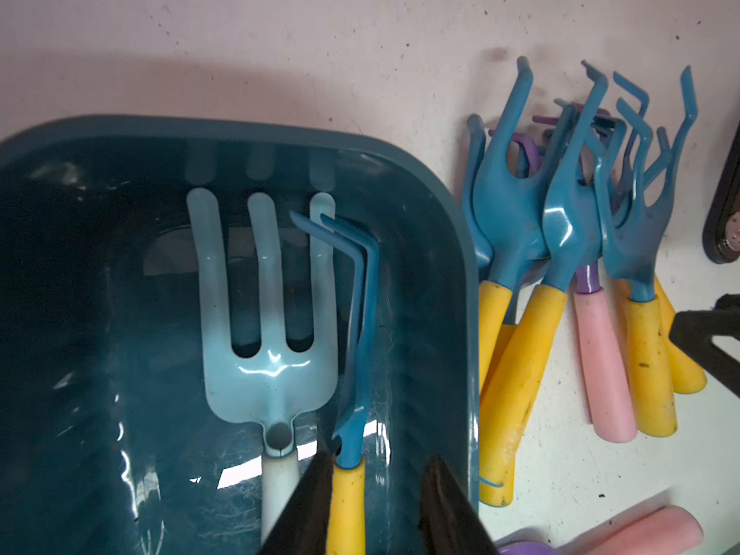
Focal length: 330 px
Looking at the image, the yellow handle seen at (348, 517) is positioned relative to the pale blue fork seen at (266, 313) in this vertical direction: down.
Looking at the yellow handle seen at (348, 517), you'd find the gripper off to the right in this shot.
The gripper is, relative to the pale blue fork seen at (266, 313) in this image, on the right.
